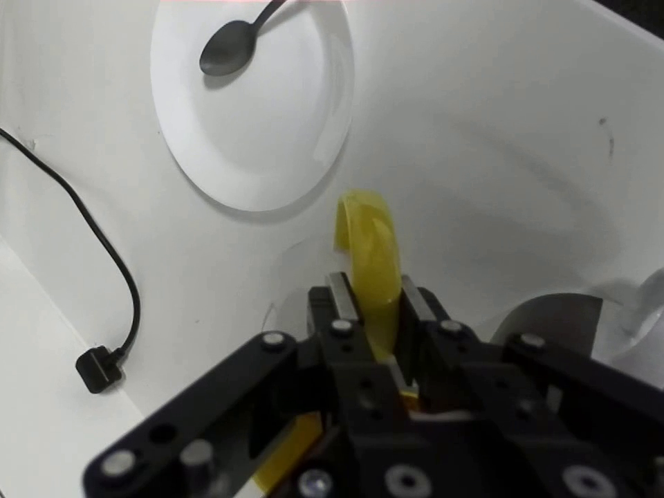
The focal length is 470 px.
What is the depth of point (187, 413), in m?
0.10
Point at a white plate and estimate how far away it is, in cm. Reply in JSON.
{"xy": [256, 123], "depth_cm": 35.4}
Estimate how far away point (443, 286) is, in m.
0.31
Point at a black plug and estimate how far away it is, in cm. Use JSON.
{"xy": [99, 371], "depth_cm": 54.6}
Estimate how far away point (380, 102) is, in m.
0.30
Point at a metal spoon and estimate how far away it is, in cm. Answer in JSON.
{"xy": [228, 50], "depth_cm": 33.7}
